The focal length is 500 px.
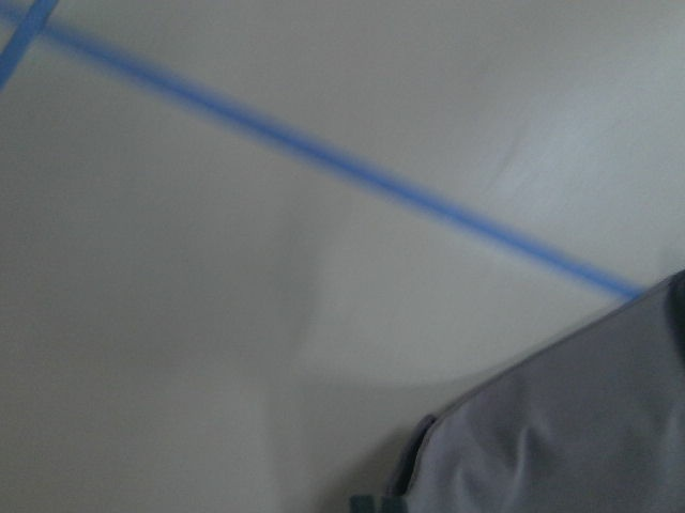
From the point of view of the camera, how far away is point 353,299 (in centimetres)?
23.8

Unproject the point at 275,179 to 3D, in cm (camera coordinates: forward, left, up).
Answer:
(24.1, 3.3, 3.9)

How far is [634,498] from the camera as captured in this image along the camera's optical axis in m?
0.247

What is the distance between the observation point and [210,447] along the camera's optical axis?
0.712 ft

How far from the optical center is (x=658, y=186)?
0.276 meters

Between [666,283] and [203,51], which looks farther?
[666,283]

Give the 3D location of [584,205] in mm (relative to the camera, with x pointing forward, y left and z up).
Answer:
(266, -129, 29)

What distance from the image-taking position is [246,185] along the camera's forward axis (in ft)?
0.781

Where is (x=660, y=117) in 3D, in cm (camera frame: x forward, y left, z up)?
(28.4, -18.2, 8.2)

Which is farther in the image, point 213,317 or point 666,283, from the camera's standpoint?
point 666,283

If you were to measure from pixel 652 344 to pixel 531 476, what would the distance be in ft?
0.310

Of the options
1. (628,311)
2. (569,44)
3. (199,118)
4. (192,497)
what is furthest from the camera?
(569,44)

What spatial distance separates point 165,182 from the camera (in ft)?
0.761

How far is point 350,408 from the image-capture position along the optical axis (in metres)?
0.230

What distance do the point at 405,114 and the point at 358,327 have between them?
4.41 inches

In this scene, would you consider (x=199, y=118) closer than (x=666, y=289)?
Yes

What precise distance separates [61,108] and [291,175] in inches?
4.32

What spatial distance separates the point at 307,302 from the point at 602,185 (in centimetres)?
17.2

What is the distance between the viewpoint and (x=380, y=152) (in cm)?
25.2

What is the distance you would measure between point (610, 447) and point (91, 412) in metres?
0.246

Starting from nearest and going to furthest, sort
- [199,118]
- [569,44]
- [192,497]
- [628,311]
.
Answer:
[192,497], [199,118], [628,311], [569,44]

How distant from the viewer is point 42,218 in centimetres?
22.0

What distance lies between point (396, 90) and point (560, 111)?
93 millimetres
